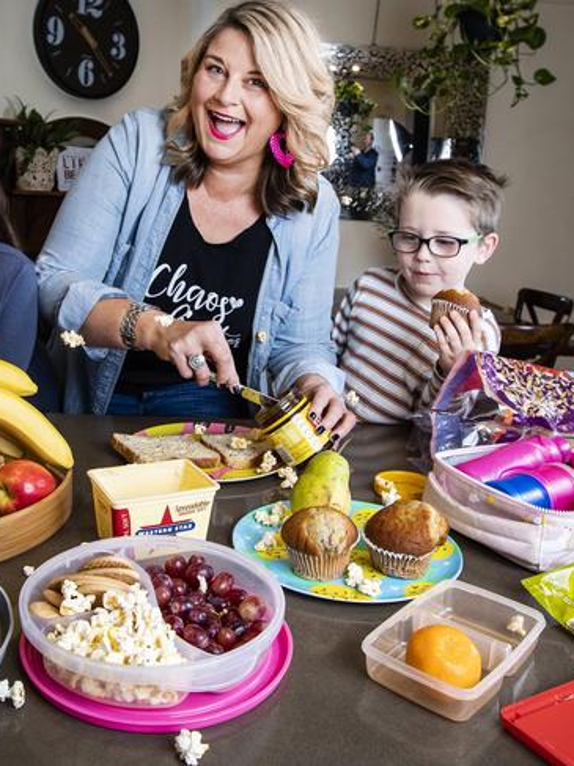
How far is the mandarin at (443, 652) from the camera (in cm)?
91.2
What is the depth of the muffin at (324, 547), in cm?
113.2
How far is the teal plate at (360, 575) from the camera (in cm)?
117.7
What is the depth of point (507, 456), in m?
1.35
